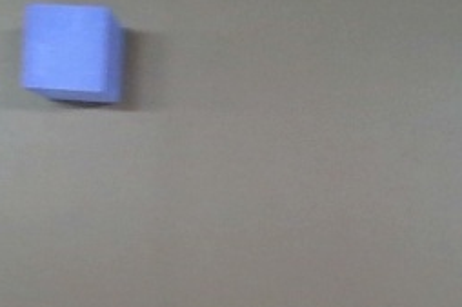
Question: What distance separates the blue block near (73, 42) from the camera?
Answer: around 19.7 in

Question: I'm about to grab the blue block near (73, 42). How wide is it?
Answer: around 2.9 in

